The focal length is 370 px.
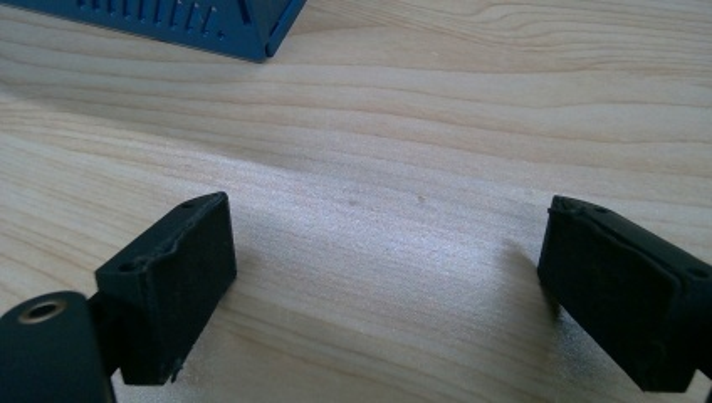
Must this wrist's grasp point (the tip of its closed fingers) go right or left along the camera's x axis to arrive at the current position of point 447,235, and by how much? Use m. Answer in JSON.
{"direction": "right", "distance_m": 0.018}

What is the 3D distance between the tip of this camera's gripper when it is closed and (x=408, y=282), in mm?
21

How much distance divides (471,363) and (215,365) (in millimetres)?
63

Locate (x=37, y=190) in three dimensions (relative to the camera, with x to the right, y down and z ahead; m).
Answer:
(-0.097, -0.003, 0.111)

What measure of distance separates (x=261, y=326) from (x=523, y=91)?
0.12 metres

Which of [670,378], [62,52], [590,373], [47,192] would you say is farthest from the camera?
[62,52]

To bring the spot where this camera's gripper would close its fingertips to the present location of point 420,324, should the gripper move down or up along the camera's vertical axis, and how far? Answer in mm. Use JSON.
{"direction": "down", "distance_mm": 26}

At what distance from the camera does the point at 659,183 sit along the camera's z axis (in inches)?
4.49

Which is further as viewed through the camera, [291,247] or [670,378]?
[291,247]

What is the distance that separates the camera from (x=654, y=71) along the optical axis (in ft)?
0.45

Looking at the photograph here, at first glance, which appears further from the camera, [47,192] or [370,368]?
[47,192]

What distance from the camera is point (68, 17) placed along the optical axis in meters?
0.14

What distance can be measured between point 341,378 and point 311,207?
47mm

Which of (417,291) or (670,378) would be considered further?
(417,291)

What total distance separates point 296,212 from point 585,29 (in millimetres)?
136

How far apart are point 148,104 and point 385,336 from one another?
110mm

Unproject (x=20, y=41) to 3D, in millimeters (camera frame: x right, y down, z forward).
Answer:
(-128, -61, 139)

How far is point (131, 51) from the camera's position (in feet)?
0.45

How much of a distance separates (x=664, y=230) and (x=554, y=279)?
0.159ft

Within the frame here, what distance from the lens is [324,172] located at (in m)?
0.12

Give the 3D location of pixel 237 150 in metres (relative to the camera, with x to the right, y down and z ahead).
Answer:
(-0.038, -0.016, 0.118)

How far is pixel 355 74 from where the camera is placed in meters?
0.13

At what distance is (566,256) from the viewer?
0.264ft

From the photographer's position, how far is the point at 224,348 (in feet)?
0.30

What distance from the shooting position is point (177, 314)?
65mm

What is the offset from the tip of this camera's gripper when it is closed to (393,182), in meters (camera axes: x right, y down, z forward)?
(0.003, -0.012, 0.001)

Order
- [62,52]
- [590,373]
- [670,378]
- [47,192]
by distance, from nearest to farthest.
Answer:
[670,378] < [590,373] < [47,192] < [62,52]
